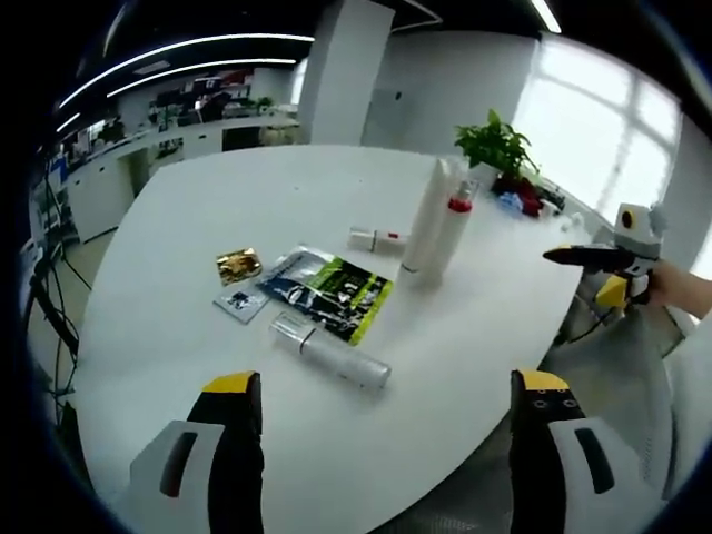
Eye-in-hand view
Need depth of the surface at <482, 447> from the camera. In mm, please. Number only. 171
How much distance lies between the surface at <458, 193> and the surface at <565, 248>, point to point? In mm, please. Number only. 177
Tell me the distance from the viewpoint to the surface at <565, 248>. In mm, please. Number only. 255
